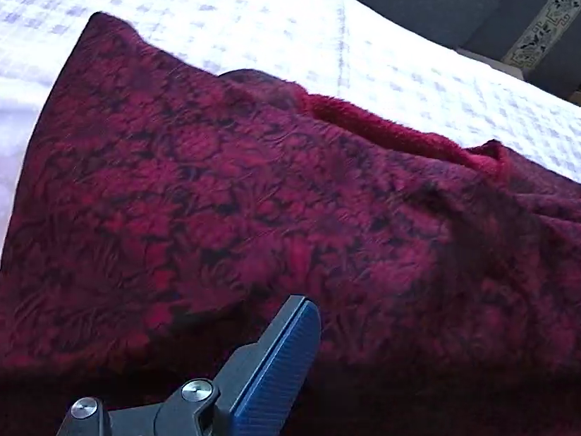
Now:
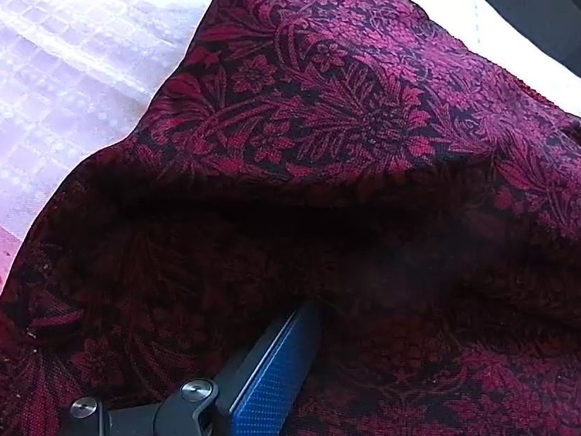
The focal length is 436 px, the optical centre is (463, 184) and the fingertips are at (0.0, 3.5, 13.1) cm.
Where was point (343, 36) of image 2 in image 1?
[103, 194]
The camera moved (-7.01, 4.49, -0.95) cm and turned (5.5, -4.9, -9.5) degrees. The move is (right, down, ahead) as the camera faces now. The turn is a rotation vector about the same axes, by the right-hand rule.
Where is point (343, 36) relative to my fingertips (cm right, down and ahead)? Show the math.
Same point in image 1: (103, 194)
Lens distortion: too large to triangulate
Depth ~ 13.7 cm
Right of the camera ~ -4.0 cm
Down from the camera ~ -5.0 cm
Offset = (right, down, depth) - fingertips = (-4.0, -5.0, 13.7) - (0.0, 3.5, 13.1) = (-4.0, -8.5, 0.6) cm
Would the fingertips close on that exact spot? no
